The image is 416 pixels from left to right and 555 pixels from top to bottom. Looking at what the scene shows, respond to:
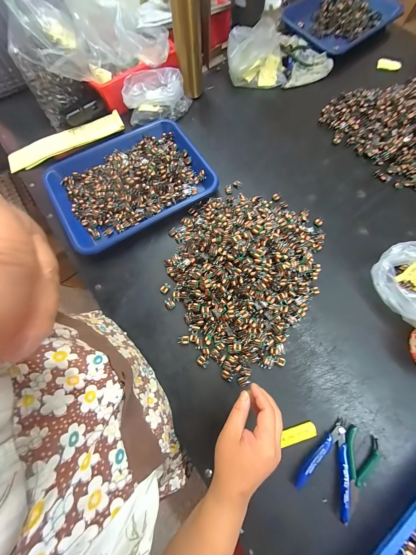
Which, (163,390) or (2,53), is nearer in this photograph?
(163,390)

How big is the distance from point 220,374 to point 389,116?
0.701 metres

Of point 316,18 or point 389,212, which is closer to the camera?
point 389,212

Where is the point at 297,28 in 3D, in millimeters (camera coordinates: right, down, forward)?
(277, -764, 590)

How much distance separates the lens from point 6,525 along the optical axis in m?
0.122

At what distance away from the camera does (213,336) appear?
0.358 m

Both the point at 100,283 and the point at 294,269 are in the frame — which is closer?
the point at 294,269

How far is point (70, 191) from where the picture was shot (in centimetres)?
43.8

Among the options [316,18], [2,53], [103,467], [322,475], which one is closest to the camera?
[103,467]

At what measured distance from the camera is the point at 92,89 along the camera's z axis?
478 millimetres

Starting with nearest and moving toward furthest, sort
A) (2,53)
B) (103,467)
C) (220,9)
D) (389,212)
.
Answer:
1. (103,467)
2. (389,212)
3. (2,53)
4. (220,9)

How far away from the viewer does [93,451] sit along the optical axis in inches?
6.83

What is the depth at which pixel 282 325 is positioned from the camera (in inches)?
13.88

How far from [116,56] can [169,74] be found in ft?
0.436

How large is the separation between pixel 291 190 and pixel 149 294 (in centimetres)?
40.6

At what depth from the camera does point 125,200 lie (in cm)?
42.3

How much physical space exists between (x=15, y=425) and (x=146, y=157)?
50.2 cm

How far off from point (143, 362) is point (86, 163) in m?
0.467

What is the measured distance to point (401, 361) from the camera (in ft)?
1.151

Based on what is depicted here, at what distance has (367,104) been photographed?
476 mm

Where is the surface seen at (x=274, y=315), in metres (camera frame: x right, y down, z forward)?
(0.123, 0.070, 0.353)

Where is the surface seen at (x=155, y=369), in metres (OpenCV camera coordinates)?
(-0.094, 0.165, 0.344)

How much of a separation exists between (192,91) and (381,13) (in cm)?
67.0
